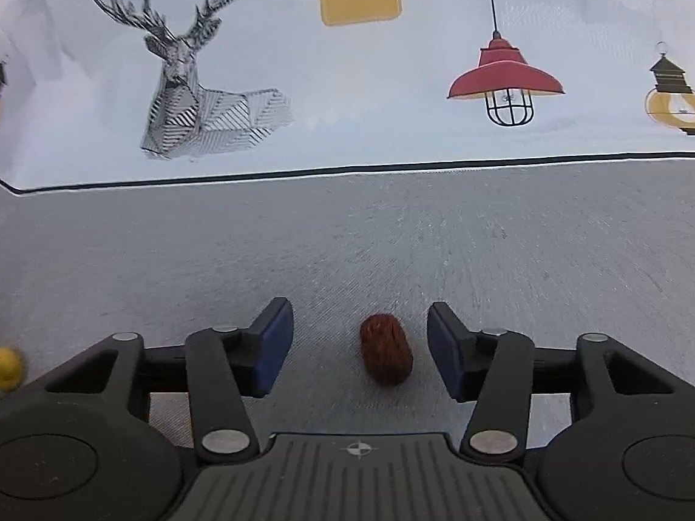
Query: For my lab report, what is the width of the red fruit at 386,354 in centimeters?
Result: 2.1 centimeters
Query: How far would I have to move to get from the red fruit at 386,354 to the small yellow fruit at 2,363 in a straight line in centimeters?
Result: 22.6 centimeters
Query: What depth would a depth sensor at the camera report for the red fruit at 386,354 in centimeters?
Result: 19.0 centimeters
